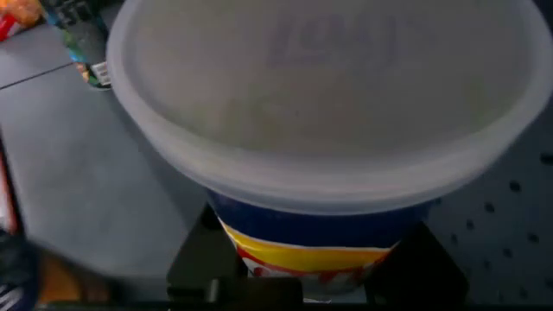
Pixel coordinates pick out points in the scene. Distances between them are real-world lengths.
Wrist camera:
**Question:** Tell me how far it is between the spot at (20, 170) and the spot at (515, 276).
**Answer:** 19.5 inches

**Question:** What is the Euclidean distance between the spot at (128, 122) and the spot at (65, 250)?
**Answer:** 6.9 inches

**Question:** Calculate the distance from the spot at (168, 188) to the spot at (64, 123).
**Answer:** 8.0 inches

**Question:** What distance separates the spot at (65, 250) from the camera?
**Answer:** 10.7 inches

